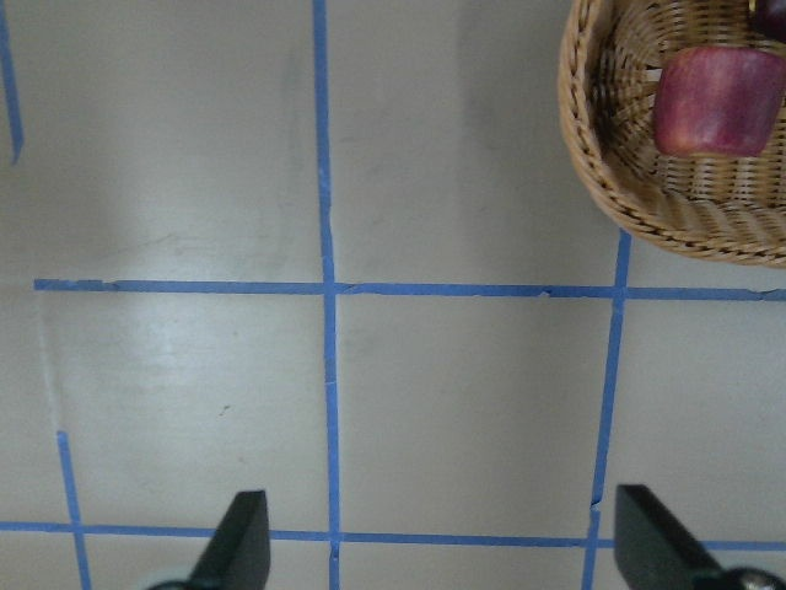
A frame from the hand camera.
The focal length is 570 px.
**lateral delta fingertips to the dark maroon apple near (719,97)
Use centimeters.**
Right 18.4 cm.

**How much approach distance remains between the fingertips and the dark maroon apple near (719,97)? Use centimeters.**
20.5 cm.

**vertical offset, wrist-cam image, gripper line to the dark maroon apple near (719,97)
Use centimeters.**
Up 15.6 cm.

